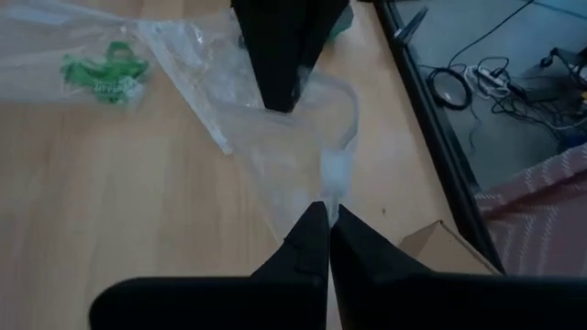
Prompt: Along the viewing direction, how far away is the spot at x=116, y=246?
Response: 220mm

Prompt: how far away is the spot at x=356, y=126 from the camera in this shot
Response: 355mm

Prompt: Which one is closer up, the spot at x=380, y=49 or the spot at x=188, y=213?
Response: the spot at x=188, y=213

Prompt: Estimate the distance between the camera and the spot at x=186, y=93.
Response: 300mm

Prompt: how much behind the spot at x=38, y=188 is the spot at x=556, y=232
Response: 513mm

